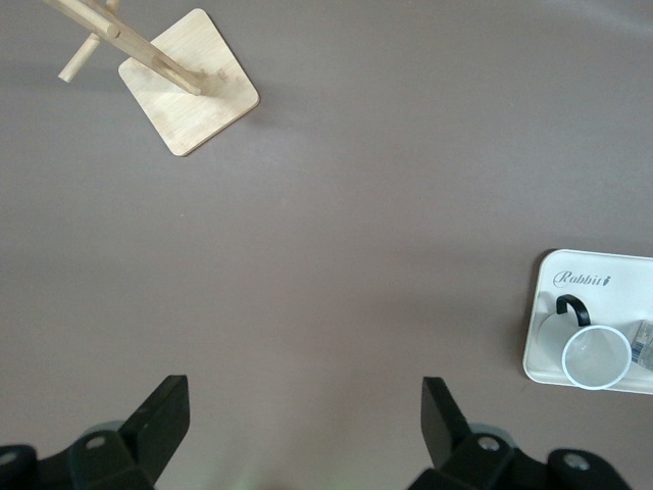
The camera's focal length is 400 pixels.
So how far away from us is the tray in this picture (centimetres)? (Use can't see it if it's out of view.)

~61.8 cm.

At which pixel can you see any cup, and how far away, in centimetres? (Use can't see it if it's out of view.)

(594, 357), 60.6 cm

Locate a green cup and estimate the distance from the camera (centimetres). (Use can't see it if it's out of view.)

can't see it

Taking depth into account, what's the distance between point (184, 346) and point (160, 162) (centimetres)?

~30.2 cm.

